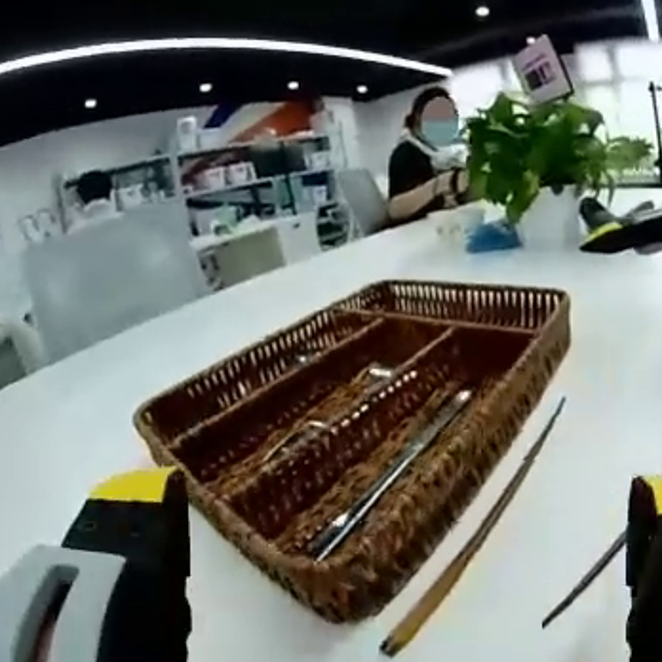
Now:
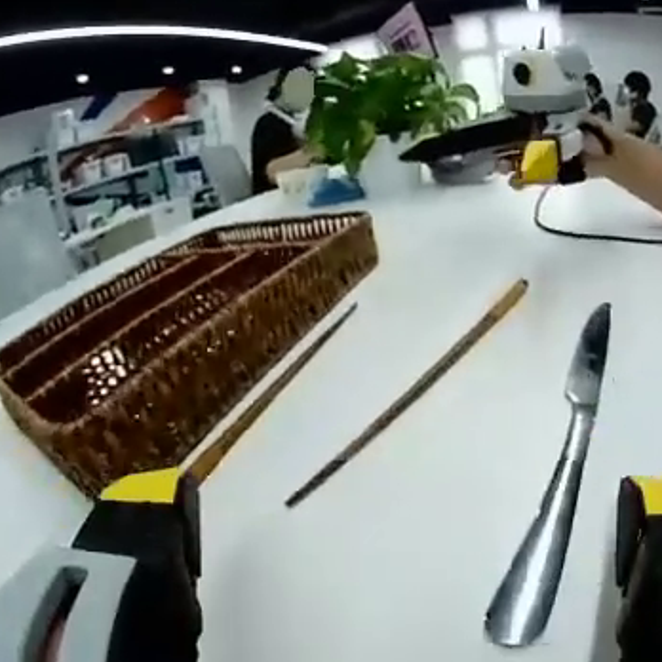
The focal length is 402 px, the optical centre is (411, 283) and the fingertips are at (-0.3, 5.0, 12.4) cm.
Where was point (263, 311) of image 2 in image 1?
[498, 416]
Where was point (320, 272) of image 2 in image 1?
[535, 365]
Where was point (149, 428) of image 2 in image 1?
[398, 554]
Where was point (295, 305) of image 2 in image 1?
[516, 402]
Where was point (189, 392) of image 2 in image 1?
[437, 513]
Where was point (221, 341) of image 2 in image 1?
[467, 457]
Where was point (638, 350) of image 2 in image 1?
out of view
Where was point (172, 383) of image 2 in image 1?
[427, 509]
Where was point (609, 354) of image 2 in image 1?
out of view
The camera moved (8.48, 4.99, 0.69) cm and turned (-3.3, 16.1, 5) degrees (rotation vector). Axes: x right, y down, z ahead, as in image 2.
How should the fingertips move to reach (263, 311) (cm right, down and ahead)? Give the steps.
In image 1: (498, 416)
Lens distortion: too large to triangulate
Depth ≈ 24.0 cm
Right of the camera ≈ -9.3 cm
Down from the camera ≈ 1.7 cm
Offset = (right, down, depth) − fingertips = (-9.3, 1.7, 24.0) − (-0.3, 5.0, 12.4) = (-9.0, -3.3, 11.6) cm
Would closing now pinch that exact spot? no
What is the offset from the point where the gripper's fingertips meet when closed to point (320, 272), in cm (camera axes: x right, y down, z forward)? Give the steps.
In image 1: (535, 365)
Lens distortion: too large to triangulate
Depth ≈ 30.5 cm
Right of the camera ≈ -7.1 cm
Down from the camera ≈ -0.9 cm
Offset = (right, down, depth) − fingertips = (-7.1, -0.9, 30.5) − (-0.3, 5.0, 12.4) = (-6.8, -5.9, 18.1) cm
Would closing now pinch that exact spot? no
